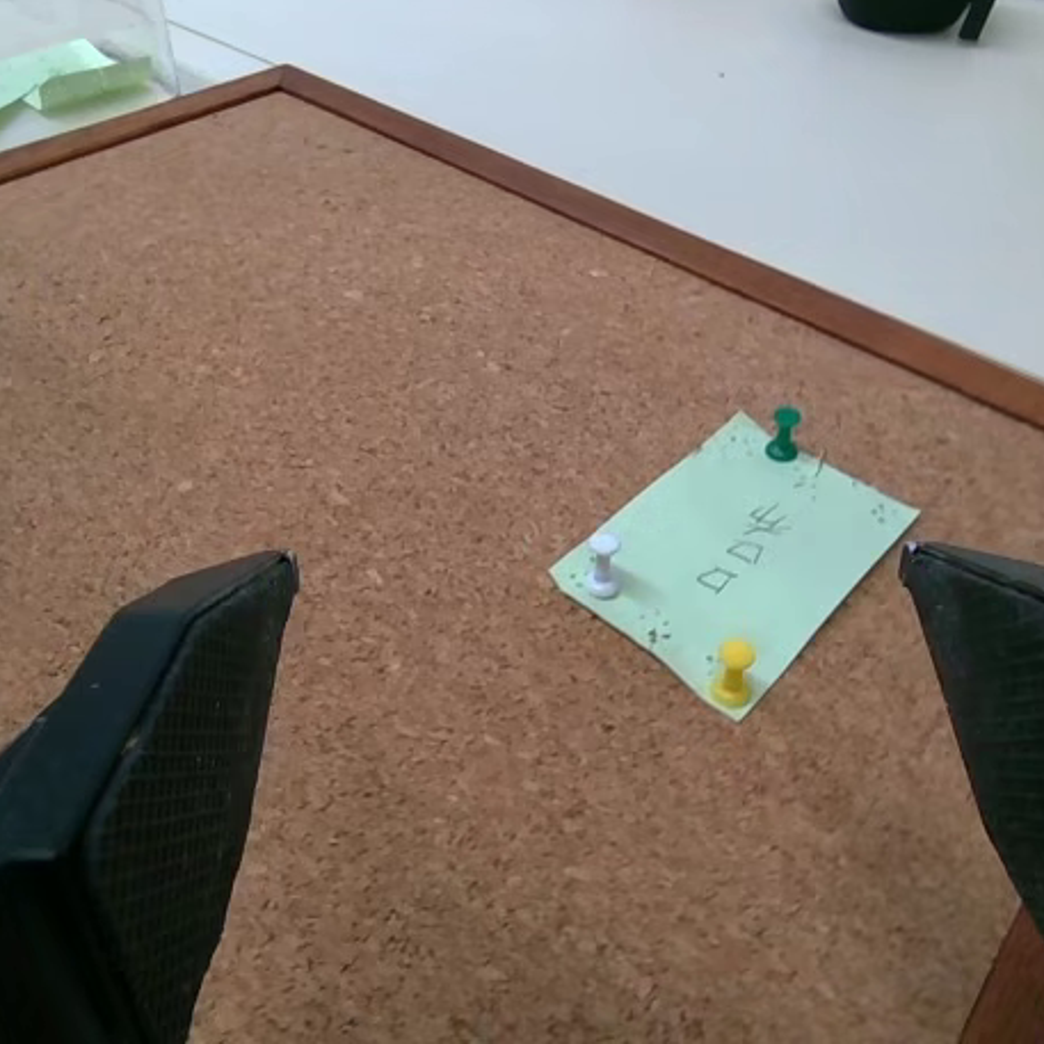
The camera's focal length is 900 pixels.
[request] Would the pinned green note at <734, 560> go between two walls 3 centimetres apart?
[reply] No
[request] What distance is the pinned green note at <734, 560> from the camera at?
[reply] From the viewpoint of this photo, the pinned green note at <734, 560> is 19.3 centimetres away.
